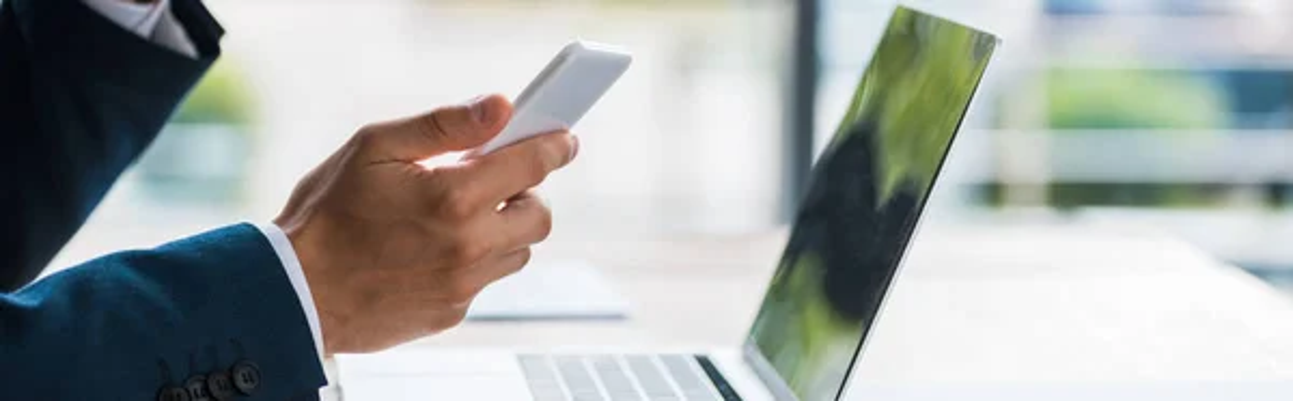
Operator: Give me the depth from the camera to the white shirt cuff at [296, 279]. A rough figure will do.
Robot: 1.5 metres
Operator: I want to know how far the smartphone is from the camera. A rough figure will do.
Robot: 1.5 metres
